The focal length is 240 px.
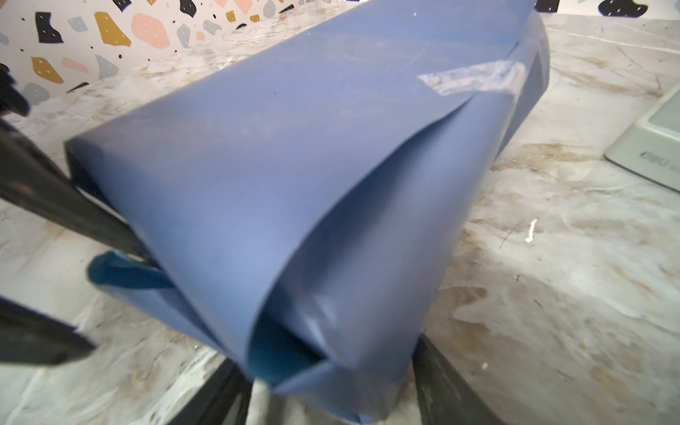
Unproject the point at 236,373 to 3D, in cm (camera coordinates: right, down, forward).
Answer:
(-3.1, 4.8, 7.4)

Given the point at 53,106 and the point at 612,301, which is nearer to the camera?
the point at 612,301

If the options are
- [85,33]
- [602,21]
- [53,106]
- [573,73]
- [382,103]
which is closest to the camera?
[382,103]

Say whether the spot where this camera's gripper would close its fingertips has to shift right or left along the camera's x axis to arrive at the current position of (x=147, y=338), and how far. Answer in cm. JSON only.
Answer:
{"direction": "left", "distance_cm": 9.4}

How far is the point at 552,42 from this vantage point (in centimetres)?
28.2

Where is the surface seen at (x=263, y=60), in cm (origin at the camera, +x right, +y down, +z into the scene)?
(-3.7, -7.3, 12.3)

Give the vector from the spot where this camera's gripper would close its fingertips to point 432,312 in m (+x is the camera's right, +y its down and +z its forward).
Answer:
(0.047, -0.005, 0.017)

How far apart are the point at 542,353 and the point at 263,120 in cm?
13.9

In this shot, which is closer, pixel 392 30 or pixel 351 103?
pixel 351 103

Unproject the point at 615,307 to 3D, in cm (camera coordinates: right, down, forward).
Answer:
(12.2, 4.0, 10.4)

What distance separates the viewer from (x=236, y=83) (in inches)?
4.18

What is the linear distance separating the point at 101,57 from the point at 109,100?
196 millimetres

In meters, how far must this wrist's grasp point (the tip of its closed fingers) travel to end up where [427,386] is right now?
0.035

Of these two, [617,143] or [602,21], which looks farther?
[602,21]

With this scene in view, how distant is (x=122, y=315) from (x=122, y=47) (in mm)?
565

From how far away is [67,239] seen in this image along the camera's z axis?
172mm

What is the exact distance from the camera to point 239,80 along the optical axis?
0.352 feet

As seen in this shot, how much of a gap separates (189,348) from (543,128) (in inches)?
10.68

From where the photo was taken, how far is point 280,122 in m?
0.082

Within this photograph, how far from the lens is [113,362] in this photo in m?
0.115

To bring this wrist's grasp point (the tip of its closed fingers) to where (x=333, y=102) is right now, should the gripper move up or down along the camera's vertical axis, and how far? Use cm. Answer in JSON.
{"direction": "up", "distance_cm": 8.8}

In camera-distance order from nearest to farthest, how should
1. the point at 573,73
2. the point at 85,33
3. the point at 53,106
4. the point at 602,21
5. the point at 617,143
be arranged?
the point at 617,143
the point at 573,73
the point at 602,21
the point at 53,106
the point at 85,33

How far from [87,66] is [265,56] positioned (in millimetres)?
553

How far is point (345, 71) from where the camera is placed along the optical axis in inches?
4.19

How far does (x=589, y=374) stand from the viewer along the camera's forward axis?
3.58 inches

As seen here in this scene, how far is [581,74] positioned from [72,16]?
732 millimetres

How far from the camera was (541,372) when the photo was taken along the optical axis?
93 mm
